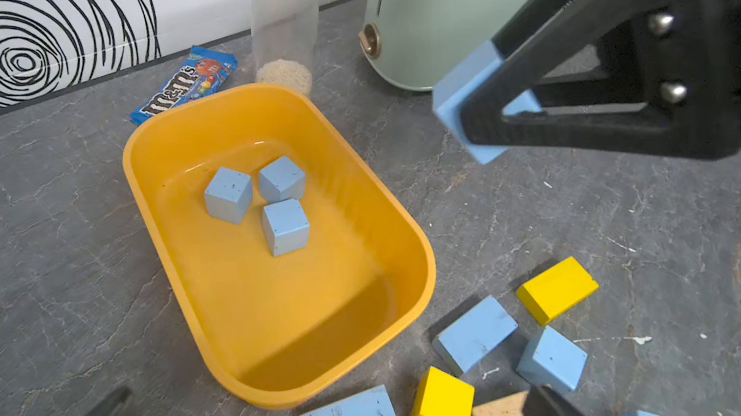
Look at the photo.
To have a horizontal scan of the image reach the blue building blocks before the toaster, should it begin at the left or right edge?
1: left
2: right
=> 1
For an observer opposite the camera and looking at it, does the toaster appear to the left of the blue building blocks?
1: no
2: yes
=> 2
